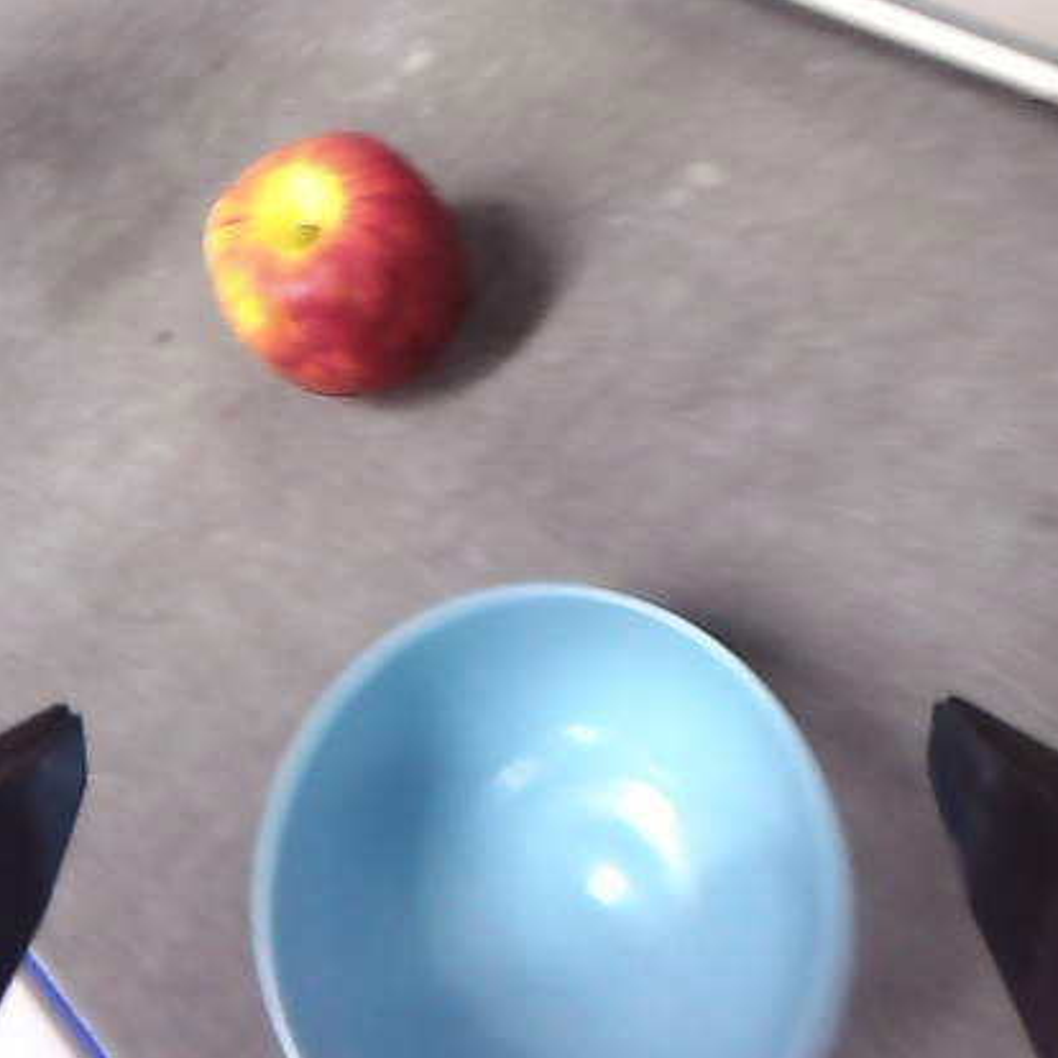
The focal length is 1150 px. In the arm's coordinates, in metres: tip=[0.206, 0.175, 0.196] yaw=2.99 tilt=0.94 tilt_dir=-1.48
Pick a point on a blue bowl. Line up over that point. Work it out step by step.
Blue bowl: at (550, 842)
Spot straight below the gripper: (728, 953)
Gap right in the image ~ -0.042 m
Gap up in the image ~ 0.028 m
Image right, in the arm's axes = (cos(yaw), sin(yaw)) = (cos(2.99), sin(2.99)) = (-0.989, 0.151)
Image up, in the arm's axes = (-sin(yaw), cos(yaw)) = (-0.151, -0.989)
Move = gap right * image right + gap up * image up = -0.042 * (-0.989, 0.151) + 0.028 * (-0.151, -0.989) = (0.037, -0.034) m
New position = tip + move = (0.206, 0.175) + (0.037, -0.034) = (0.243, 0.141) m
Length of the move = sqrt(0.037**2 + (-0.034)**2) = 0.050 m
Lined up to begin with (within 0.02 m)? 0.050 >= 0.02, so no
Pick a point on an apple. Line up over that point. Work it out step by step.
Apple: at (336, 254)
Spot straight below the gripper: (728, 953)
Gap right in the image ~ -0.081 m
Gap up in the image ~ 0.170 m
Image right, in the arm's axes = (cos(yaw), sin(yaw)) = (cos(2.99), sin(2.99)) = (-0.989, 0.151)
Image up, in the arm's axes = (-sin(yaw), cos(yaw)) = (-0.151, -0.989)
Move = gap right * image right + gap up * image up = -0.081 * (-0.989, 0.151) + 0.170 * (-0.151, -0.989) = (0.054, -0.180) m
New position = tip + move = (0.206, 0.175) + (0.054, -0.180) = (0.260, -0.005) m
Length of the move = sqrt(0.054**2 + (-0.180)**2) = 0.188 m
Lined up to begin with (within 0.02 m)? 0.188 >= 0.02, so no
